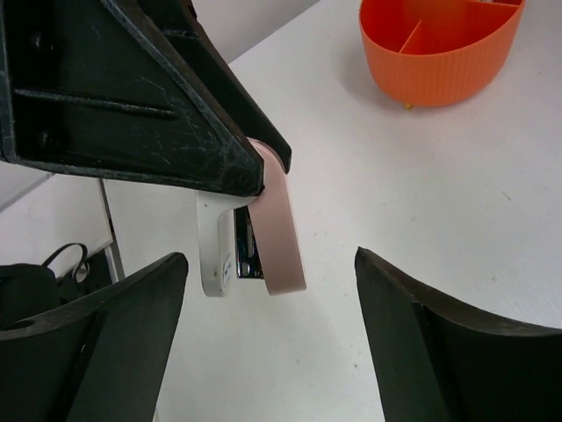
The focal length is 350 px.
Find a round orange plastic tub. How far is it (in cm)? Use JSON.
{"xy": [418, 43], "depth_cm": 33.8}
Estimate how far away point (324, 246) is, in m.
0.374
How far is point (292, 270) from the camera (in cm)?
13.3
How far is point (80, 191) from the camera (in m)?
0.547
